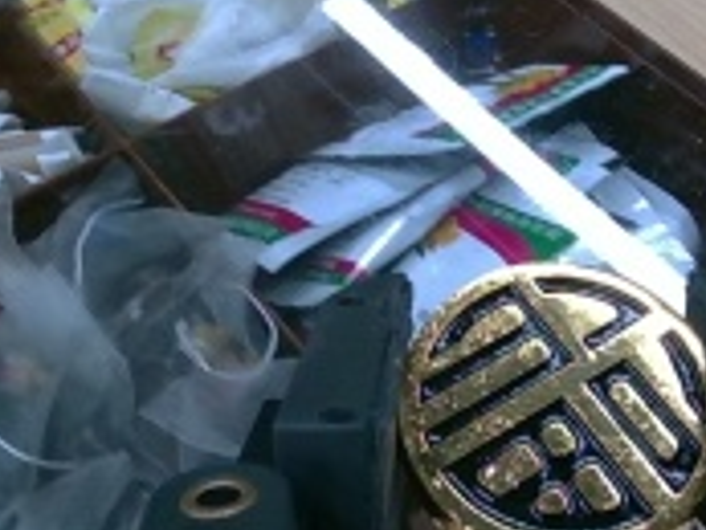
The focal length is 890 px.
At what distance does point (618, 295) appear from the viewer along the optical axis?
3.65 inches

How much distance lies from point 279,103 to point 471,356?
0.589 ft

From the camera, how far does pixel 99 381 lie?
0.19 metres

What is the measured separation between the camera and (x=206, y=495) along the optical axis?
0.232 ft

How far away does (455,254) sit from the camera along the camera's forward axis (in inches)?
8.71

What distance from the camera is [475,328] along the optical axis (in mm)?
95

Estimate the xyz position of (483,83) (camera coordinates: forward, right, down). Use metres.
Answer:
(0.259, 0.039, -0.053)

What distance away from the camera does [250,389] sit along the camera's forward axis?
0.19 meters

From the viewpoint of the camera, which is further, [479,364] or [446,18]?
[446,18]

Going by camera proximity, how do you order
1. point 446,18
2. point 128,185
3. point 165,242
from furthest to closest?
1. point 446,18
2. point 128,185
3. point 165,242

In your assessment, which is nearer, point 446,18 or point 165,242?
point 165,242

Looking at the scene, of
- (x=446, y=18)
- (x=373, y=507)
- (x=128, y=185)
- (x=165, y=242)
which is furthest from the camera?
(x=446, y=18)

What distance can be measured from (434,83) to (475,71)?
0.60 inches

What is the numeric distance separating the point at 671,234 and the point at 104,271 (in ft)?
0.47

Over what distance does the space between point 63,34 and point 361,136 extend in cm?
10.2

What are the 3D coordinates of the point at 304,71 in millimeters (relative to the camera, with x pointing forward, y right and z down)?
(257, -13, -55)

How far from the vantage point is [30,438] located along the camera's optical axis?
18.4 centimetres

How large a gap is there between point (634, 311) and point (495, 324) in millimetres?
15

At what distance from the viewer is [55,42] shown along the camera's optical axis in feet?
0.95

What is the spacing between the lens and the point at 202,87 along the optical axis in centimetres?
25.8

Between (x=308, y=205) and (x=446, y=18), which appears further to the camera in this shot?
(x=446, y=18)

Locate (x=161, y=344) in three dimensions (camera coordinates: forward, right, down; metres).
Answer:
(0.197, -0.040, 0.017)

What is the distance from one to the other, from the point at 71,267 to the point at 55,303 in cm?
1.0
